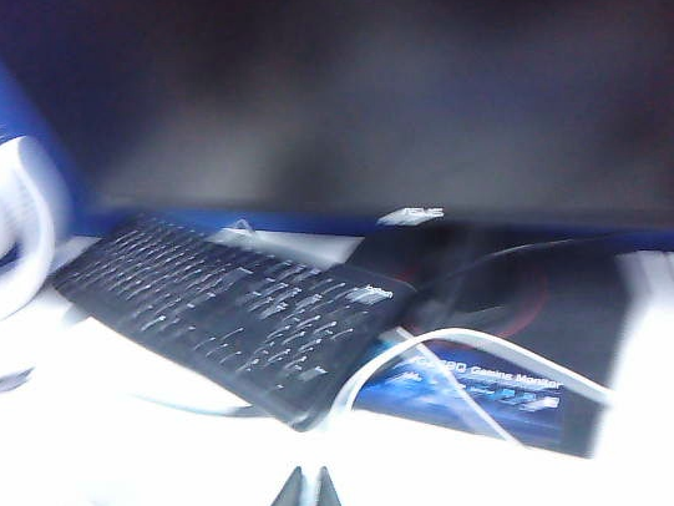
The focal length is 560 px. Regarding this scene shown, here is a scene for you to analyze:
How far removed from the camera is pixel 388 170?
1.159 ft

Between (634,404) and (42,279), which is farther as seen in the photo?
(42,279)

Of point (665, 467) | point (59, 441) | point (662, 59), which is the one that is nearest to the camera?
point (662, 59)

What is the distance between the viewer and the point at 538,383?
0.398 metres

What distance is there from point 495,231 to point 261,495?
10.09 inches

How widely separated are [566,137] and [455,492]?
235 millimetres

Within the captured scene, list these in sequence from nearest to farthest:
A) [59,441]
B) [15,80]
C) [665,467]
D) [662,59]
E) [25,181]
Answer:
[662,59] < [665,467] < [15,80] < [59,441] < [25,181]

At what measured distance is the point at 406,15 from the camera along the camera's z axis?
0.276m

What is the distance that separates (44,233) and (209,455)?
349mm

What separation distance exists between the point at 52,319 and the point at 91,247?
0.099 m

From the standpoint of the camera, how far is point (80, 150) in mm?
470

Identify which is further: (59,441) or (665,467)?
(59,441)

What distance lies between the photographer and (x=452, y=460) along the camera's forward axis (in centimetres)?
38.7

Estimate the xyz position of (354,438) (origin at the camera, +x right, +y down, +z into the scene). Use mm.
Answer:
(13, 138, 424)

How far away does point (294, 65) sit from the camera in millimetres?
323

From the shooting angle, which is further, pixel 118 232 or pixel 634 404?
pixel 118 232

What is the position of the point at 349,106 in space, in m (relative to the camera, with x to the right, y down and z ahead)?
(0.007, -0.085, 0.329)

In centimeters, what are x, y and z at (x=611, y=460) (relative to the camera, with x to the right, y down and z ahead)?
(17.3, 13.1, 35.3)

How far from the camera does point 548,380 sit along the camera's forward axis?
1.306ft

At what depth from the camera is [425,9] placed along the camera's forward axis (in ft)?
0.883

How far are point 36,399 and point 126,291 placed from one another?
130 millimetres

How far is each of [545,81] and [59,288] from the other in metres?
0.586

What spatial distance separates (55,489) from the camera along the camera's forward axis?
0.473 m
